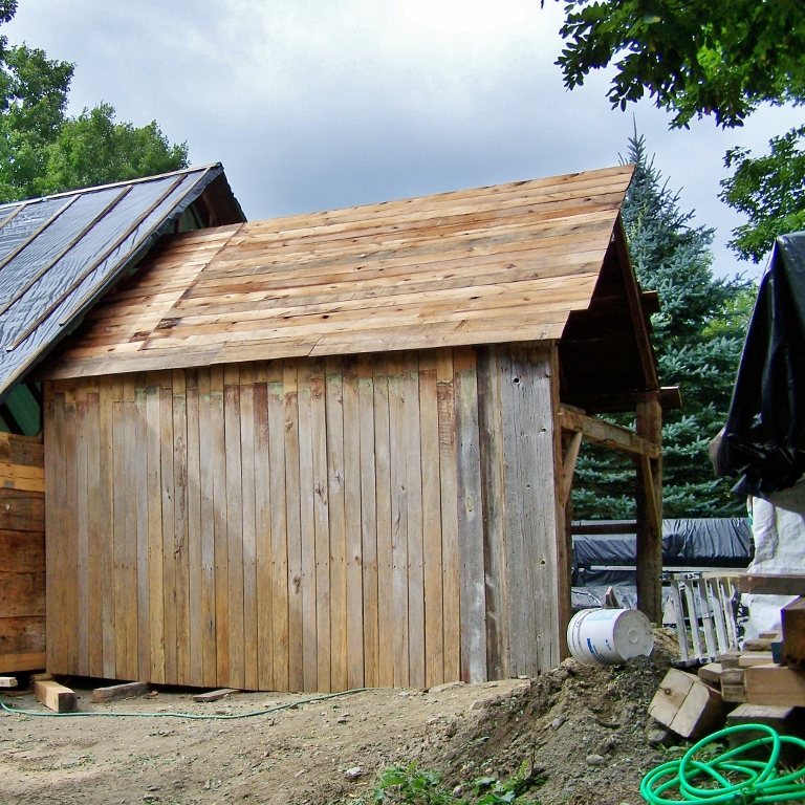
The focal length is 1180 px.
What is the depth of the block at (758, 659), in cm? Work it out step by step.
Edge pixels: (738, 660), (772, 657)
Actual size: about 15.0 cm
Size in pixels = sqrt((772 - 738)^2 + (660 - 657)^2) = 34 px
Distance from the camera = focal length * actual size / size in pixels = 1180 * 15.0 / 34 = 520.6 cm
